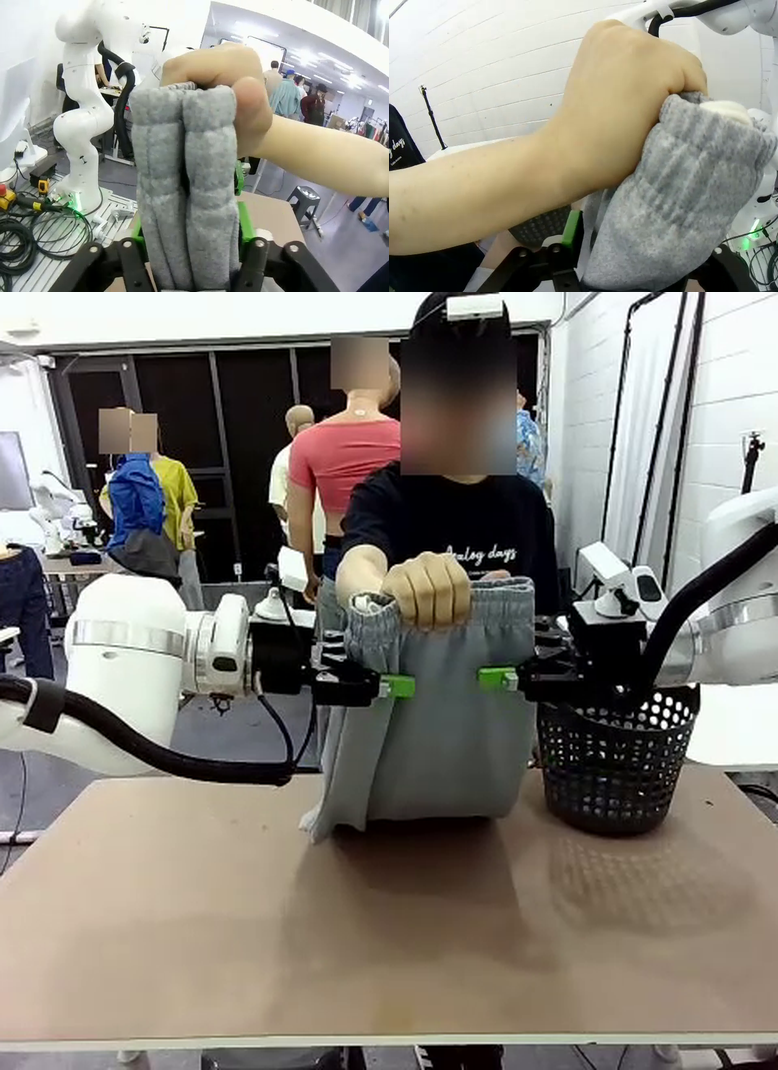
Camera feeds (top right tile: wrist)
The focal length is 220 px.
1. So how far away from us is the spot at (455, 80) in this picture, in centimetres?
180.8 centimetres
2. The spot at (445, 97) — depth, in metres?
1.911 metres
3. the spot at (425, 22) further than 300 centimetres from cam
No
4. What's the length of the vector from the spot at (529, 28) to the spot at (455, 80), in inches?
35.6 inches
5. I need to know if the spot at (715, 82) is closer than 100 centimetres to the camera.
No
